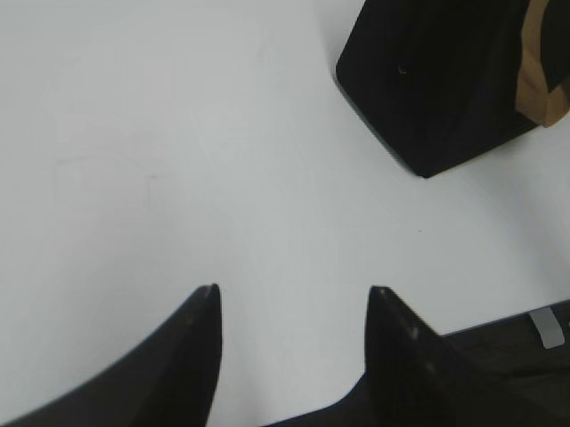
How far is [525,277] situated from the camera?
363 mm

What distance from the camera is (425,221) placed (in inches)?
14.69

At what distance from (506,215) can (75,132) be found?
0.384 metres

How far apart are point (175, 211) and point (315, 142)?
0.138 metres

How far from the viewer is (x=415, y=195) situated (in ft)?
1.262

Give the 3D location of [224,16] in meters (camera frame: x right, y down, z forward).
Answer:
(-0.068, -0.199, 0.473)

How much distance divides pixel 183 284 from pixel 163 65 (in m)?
0.222

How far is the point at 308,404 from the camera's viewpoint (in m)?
0.303

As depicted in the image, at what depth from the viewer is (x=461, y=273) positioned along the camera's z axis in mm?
358

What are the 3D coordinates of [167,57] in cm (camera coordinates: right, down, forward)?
(-11.8, -14.2, 43.3)

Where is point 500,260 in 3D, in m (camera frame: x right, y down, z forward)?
(0.178, 0.049, 0.368)

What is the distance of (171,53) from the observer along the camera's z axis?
1.430ft

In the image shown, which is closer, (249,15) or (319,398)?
(319,398)

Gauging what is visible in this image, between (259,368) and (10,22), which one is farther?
(10,22)

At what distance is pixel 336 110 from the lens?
0.419 metres

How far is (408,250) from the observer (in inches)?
14.17

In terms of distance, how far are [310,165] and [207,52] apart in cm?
16.5

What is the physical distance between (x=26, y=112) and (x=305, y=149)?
0.811ft

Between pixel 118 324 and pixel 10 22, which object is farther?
pixel 10 22

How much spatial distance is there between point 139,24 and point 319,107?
208 millimetres

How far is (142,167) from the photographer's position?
0.372m
